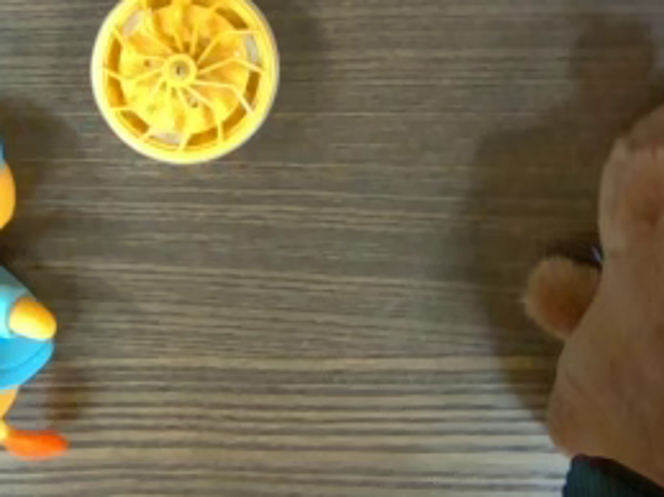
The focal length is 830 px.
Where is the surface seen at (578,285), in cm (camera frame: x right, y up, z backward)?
(6.8, -1.0, -25.8)

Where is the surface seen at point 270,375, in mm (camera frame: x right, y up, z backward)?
(-20, -40, -268)

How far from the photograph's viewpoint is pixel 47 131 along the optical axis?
24.5 centimetres

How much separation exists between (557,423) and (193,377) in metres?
0.106

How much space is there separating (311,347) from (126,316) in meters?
0.059

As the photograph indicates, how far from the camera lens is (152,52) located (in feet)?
0.724

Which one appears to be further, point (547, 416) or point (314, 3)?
point (547, 416)

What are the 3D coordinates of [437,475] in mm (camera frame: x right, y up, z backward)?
(31, -71, -280)

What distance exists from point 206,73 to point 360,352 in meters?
0.101

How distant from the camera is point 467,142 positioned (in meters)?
0.259

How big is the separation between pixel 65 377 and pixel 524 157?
15.7 centimetres

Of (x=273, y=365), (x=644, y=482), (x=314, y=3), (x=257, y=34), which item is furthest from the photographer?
(x=273, y=365)

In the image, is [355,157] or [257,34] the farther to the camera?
[355,157]

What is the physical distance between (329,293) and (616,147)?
89mm

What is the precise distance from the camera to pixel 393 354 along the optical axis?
270mm

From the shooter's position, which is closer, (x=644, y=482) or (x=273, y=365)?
(x=644, y=482)

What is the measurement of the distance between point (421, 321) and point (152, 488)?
0.335ft

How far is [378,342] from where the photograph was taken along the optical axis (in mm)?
269

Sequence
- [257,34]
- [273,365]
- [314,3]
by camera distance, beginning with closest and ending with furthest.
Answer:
1. [257,34]
2. [314,3]
3. [273,365]

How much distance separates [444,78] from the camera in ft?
0.834

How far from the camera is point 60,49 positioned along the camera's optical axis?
24.0 cm

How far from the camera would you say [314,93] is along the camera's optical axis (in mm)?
251

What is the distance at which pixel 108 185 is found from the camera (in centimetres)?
25.1
